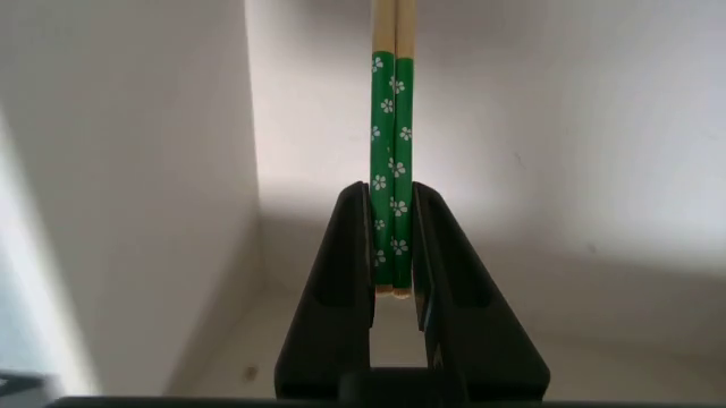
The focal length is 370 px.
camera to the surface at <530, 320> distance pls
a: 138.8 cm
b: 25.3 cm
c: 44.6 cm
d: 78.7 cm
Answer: b
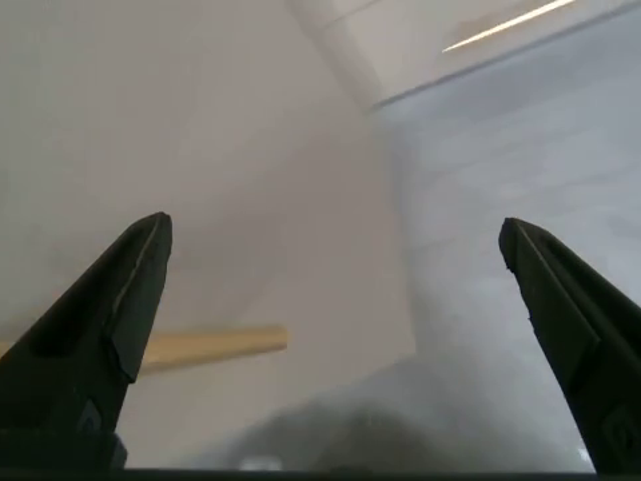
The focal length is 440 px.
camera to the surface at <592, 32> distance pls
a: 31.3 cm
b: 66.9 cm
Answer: b
